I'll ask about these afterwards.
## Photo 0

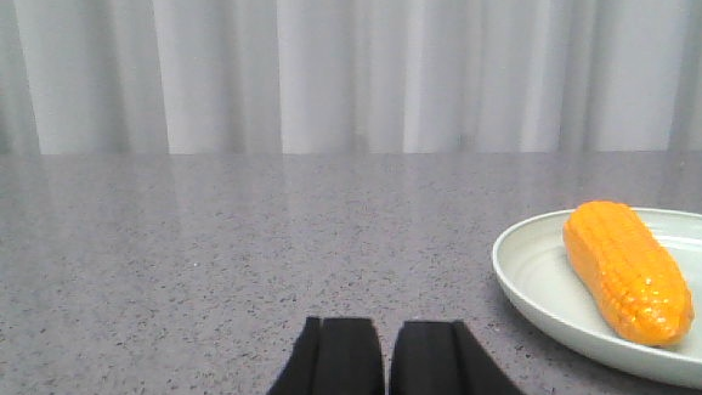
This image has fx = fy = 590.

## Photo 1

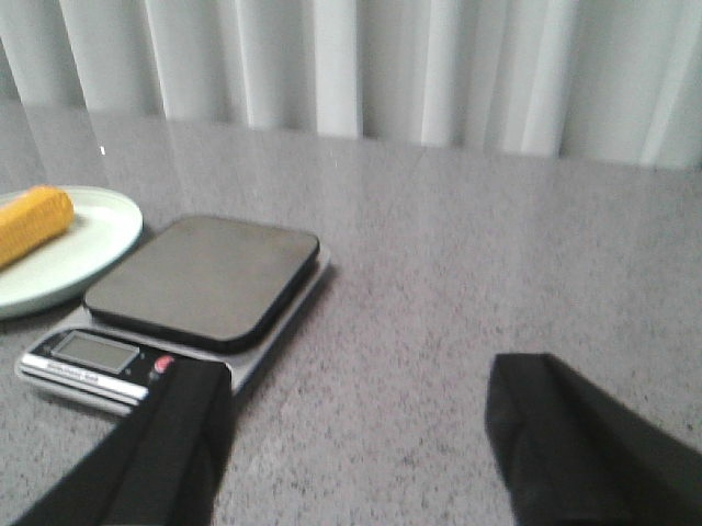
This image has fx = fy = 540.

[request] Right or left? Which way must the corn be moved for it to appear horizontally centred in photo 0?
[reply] left
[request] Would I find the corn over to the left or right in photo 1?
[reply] left
